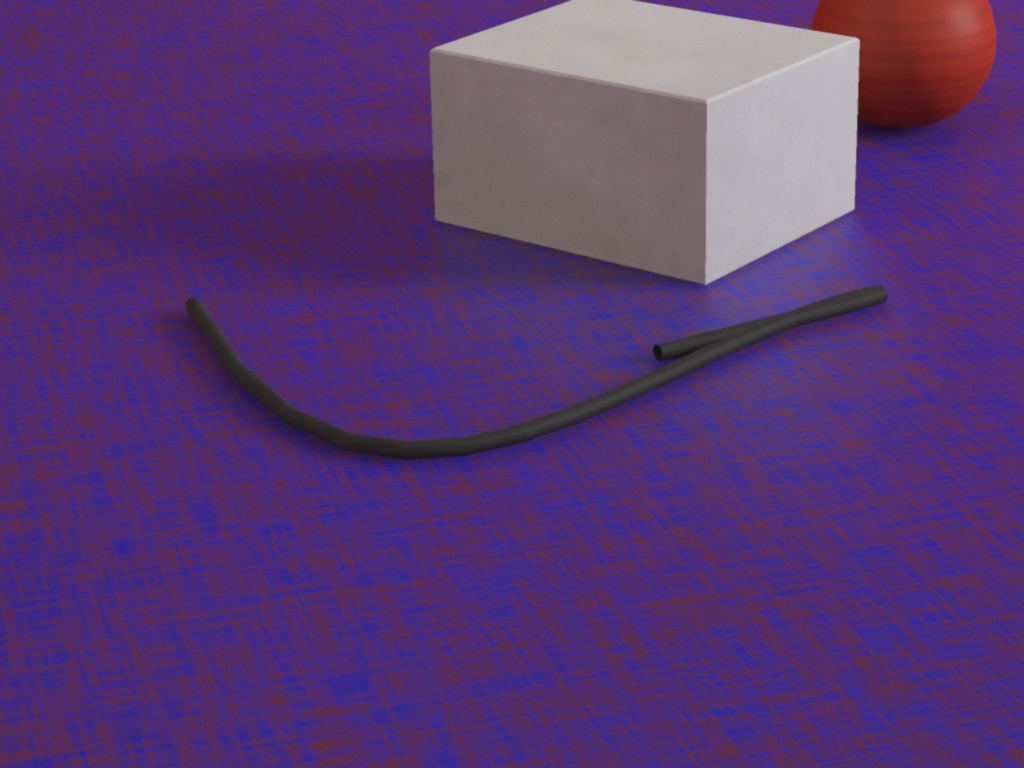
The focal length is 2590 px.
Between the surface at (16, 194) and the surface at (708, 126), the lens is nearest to the surface at (708, 126).
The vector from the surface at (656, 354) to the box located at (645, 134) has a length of 3.0 inches.
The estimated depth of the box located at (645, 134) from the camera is 28.7 inches.
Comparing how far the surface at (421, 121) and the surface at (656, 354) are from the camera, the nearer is the surface at (656, 354).
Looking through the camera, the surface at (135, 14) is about 40.7 inches away.
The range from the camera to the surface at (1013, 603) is 21.7 inches.
